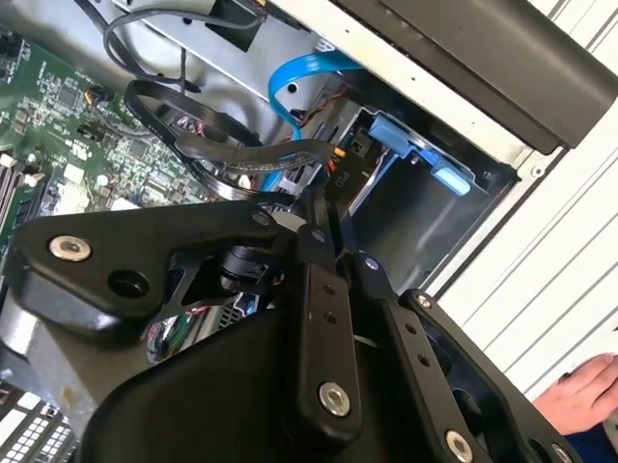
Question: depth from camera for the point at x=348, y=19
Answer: Maybe 0.127 m.

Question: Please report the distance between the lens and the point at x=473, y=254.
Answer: Roughly 0.164 m.

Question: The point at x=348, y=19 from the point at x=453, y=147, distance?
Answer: 0.066 m or so.

